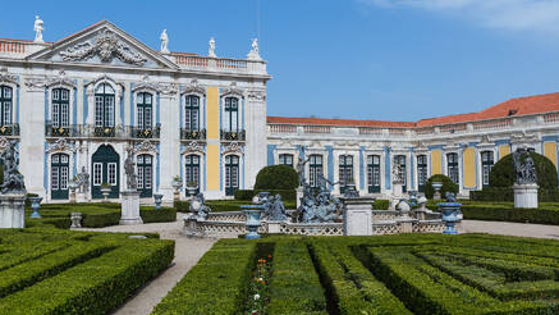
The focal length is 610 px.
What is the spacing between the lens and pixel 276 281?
7315 millimetres

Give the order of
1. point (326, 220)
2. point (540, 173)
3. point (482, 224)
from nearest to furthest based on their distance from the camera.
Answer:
point (326, 220) → point (482, 224) → point (540, 173)

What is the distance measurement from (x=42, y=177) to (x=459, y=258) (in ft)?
82.4

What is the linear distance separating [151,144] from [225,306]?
87.1 feet

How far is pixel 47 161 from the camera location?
29527mm

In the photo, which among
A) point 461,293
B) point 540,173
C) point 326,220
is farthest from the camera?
point 540,173

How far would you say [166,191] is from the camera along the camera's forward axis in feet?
102

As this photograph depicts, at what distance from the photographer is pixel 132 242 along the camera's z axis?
1042 cm

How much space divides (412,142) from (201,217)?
23273 millimetres

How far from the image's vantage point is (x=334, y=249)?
9738 mm

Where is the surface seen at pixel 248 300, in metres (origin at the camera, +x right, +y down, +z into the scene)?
(-0.36, 1.65, 7.10)

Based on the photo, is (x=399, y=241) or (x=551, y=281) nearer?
(x=551, y=281)

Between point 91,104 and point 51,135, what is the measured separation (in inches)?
95.2

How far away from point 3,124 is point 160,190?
8.17 meters

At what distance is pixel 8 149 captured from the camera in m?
13.5

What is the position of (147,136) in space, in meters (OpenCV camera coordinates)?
(-6.81, -1.10, 31.26)

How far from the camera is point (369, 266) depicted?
8862 millimetres

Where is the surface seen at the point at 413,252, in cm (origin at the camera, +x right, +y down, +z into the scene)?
(201, 142, 915)

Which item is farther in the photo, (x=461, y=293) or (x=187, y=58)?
(x=187, y=58)

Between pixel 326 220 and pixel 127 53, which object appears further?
pixel 127 53

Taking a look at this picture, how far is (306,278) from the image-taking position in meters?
7.40

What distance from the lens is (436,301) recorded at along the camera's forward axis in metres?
5.52

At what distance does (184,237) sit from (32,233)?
435 cm
